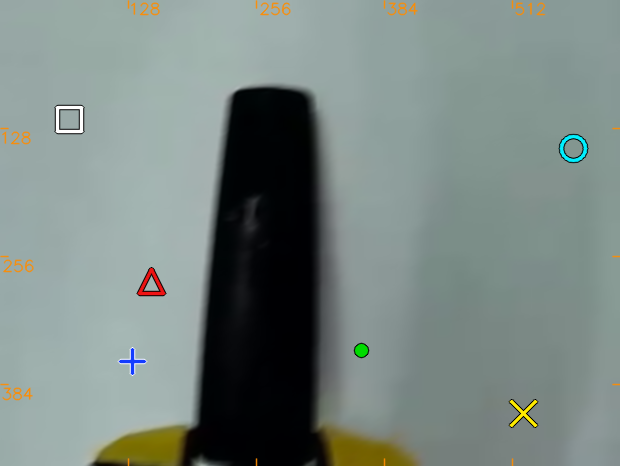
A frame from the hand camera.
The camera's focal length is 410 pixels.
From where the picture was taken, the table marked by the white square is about 18.2 cm away.
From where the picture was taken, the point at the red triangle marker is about 16.5 cm away.
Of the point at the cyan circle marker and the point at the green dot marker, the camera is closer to the point at the green dot marker.
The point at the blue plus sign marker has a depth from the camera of 15.7 cm.
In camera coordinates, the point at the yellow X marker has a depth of 15.6 cm.
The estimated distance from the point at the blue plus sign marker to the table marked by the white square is 13.1 cm.
